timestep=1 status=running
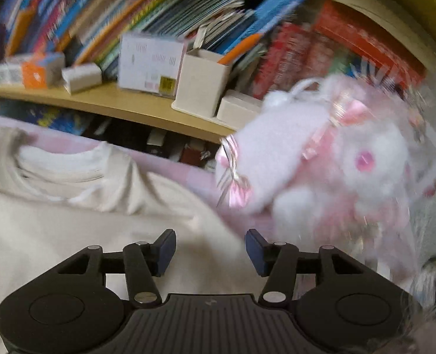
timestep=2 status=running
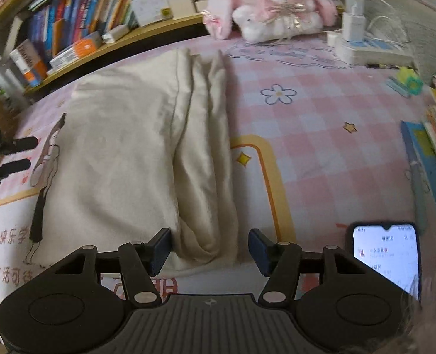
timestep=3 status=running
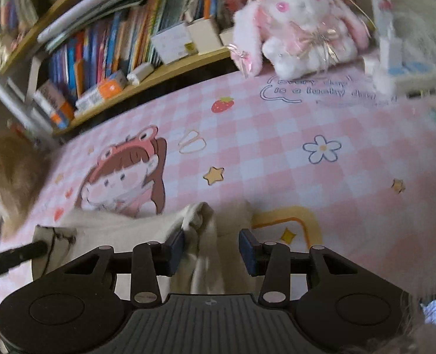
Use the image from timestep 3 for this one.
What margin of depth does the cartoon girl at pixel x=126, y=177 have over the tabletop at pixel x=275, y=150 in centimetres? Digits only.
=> 7.0
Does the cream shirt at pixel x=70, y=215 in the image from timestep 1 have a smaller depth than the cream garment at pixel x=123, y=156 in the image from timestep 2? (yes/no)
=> yes
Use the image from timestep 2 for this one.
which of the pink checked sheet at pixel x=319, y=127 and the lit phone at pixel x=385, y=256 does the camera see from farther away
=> pink checked sheet
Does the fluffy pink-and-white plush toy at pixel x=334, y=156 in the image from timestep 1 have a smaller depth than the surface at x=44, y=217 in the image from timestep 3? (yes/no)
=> yes
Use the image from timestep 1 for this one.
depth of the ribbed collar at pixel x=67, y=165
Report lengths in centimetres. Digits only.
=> 19.5
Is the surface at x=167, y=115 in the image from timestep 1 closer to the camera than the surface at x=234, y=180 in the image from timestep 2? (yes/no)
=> no
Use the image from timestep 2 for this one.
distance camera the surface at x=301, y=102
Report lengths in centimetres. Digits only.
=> 22.8
